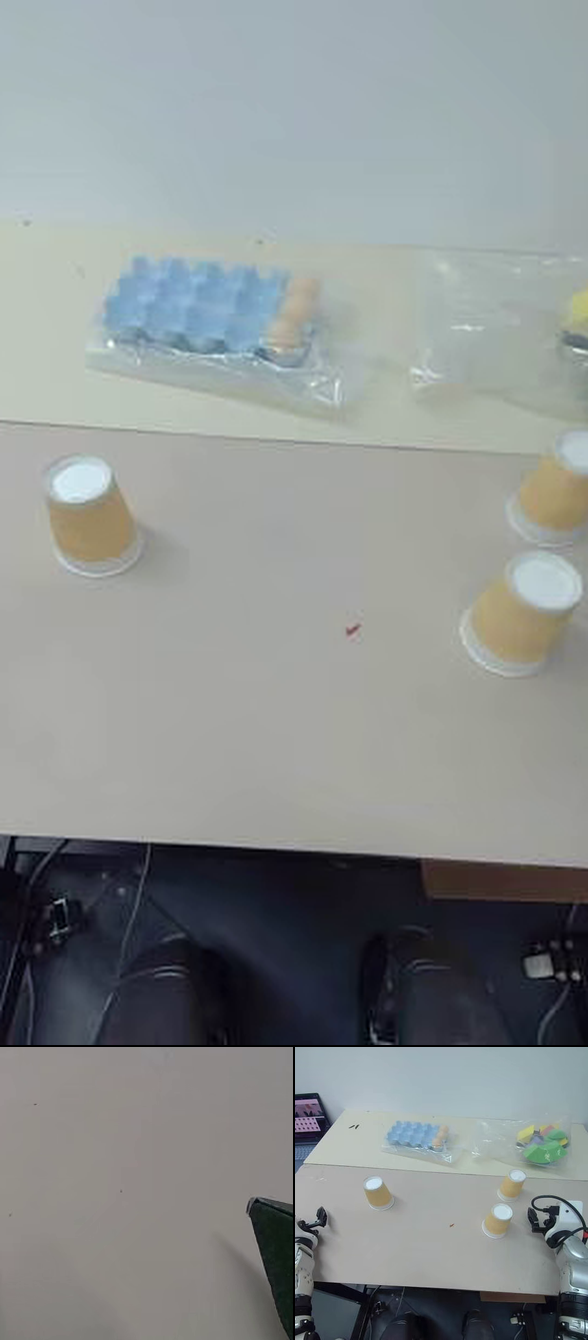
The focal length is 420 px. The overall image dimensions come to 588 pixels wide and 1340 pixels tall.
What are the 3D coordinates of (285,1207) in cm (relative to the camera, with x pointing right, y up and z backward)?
(2.9, -0.3, -9.6)

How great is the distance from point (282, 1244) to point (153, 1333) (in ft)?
0.115

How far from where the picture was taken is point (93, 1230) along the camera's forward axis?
0.395 feet

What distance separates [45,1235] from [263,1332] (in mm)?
61

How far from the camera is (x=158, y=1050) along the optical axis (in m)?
0.232

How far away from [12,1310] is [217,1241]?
0.198ft

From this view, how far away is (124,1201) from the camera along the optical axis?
0.132 metres

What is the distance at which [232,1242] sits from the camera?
12.5 cm

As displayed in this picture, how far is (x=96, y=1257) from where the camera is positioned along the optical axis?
0.374ft

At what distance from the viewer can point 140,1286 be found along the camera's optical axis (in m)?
0.109

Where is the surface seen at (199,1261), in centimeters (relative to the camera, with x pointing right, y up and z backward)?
(1.4, -1.8, -11.8)

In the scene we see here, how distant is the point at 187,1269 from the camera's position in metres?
0.116

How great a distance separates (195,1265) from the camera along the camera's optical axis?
11.7 cm

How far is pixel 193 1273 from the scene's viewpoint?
0.378ft

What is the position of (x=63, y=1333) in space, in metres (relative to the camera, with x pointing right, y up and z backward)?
(-0.019, -0.033, -0.096)
